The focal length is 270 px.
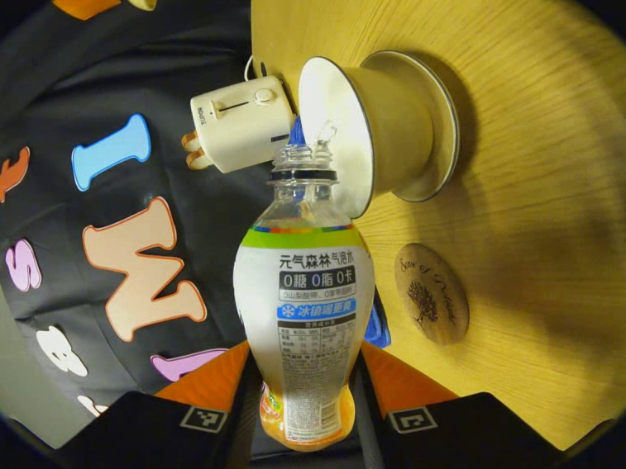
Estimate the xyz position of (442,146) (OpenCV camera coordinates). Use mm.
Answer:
(54, -41, 95)

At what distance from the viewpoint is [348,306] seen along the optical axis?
0.273 ft

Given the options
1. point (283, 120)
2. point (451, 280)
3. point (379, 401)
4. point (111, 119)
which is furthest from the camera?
point (111, 119)

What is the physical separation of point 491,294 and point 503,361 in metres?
0.053

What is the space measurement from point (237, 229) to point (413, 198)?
0.560 meters

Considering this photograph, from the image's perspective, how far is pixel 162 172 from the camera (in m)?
0.634

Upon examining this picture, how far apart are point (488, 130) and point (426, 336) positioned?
196mm

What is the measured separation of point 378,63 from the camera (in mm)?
104

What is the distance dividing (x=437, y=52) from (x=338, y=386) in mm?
180

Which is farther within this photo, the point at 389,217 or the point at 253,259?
the point at 389,217

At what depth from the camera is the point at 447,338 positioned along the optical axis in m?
0.169

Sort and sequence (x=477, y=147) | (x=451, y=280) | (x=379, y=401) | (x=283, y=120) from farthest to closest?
(x=283, y=120) > (x=451, y=280) > (x=477, y=147) > (x=379, y=401)

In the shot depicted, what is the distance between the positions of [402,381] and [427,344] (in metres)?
0.152

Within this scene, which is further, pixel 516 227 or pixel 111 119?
pixel 111 119

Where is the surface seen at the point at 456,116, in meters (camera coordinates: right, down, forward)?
(0.055, -0.051, 0.081)

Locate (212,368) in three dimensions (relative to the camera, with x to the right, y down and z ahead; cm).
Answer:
(-4.4, 6.7, 9.6)

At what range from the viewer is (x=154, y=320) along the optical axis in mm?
572

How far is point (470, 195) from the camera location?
0.371 feet

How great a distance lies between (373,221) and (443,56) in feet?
0.609

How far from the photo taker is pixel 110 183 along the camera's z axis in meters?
0.614

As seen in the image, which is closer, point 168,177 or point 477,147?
point 477,147

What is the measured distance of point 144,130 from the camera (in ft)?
2.013

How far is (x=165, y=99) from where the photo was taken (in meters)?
0.597
